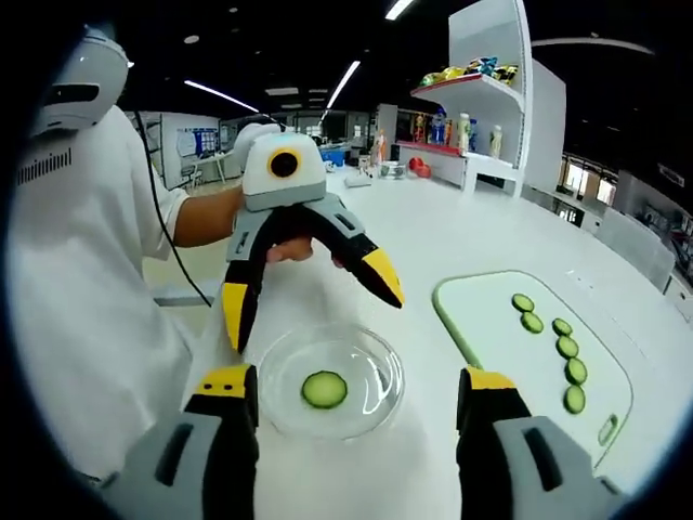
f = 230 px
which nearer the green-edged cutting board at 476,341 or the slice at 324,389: The slice.
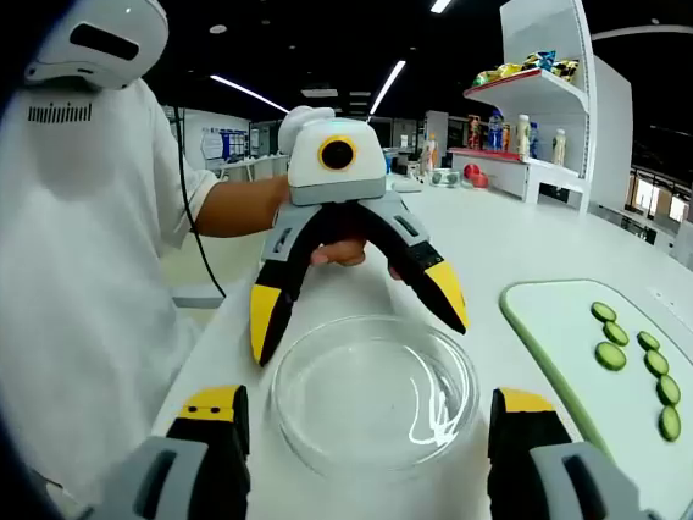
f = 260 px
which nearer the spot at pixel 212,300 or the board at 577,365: The board at 577,365.
